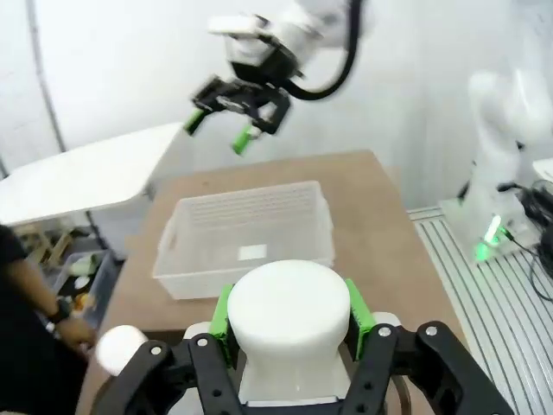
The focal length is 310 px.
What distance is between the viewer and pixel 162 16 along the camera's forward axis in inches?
43.14

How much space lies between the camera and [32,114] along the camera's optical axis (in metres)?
1.346

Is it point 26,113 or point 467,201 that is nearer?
point 467,201

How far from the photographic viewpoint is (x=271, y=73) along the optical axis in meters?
0.395

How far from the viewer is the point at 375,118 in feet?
4.579

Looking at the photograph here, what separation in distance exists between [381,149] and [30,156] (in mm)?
2064

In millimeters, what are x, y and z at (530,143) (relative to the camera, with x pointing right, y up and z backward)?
(489, 132, -450)

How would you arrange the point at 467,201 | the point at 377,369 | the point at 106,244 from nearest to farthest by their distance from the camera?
the point at 377,369, the point at 467,201, the point at 106,244

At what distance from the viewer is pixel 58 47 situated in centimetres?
113.5

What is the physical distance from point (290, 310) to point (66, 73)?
170.2 centimetres

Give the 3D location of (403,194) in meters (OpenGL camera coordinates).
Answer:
(0.708, 0.094, -1.649)

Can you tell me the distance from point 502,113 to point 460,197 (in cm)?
36.7

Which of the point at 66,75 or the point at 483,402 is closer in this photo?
the point at 483,402

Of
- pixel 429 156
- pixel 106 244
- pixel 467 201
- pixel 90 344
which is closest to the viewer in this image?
pixel 90 344

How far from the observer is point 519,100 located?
0.425 m

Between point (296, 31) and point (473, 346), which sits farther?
point (473, 346)

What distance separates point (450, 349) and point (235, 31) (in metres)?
0.400

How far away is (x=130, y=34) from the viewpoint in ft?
3.711

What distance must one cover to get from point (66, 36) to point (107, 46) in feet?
0.853

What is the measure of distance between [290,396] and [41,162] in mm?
1693

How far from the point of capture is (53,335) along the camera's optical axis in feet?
1.601

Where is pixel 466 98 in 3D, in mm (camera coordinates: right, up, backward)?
(919, 549, -1250)

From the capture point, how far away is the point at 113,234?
1762 mm
